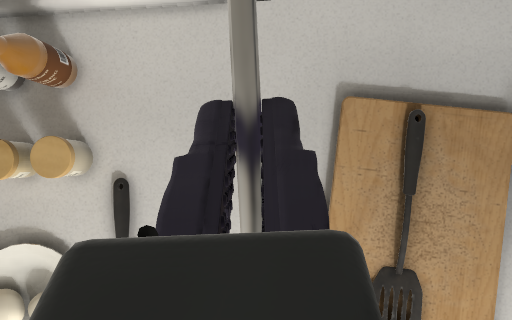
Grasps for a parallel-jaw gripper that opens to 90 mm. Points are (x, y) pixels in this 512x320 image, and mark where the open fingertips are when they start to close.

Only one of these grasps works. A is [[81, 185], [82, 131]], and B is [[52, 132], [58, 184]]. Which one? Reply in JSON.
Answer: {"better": "B", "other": "slips"}

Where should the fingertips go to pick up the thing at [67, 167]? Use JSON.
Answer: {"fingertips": [[59, 184], [62, 130]]}

